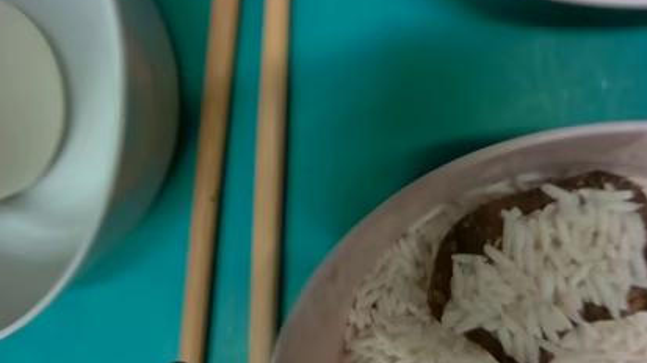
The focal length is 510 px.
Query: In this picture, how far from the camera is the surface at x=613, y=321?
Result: About 11.4 cm.
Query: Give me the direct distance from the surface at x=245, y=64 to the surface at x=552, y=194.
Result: roughly 8.2 cm
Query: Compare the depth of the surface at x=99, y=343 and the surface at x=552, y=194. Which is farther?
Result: It would be the surface at x=99, y=343.
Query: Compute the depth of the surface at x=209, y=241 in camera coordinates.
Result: Its depth is about 13.8 cm.
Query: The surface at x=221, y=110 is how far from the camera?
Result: I'd estimate 13.6 cm.
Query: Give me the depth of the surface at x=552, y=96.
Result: 12.3 cm from the camera.
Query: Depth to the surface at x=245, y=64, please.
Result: 13.6 cm, roughly.
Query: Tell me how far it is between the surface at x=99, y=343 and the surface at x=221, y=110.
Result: ~8.3 cm
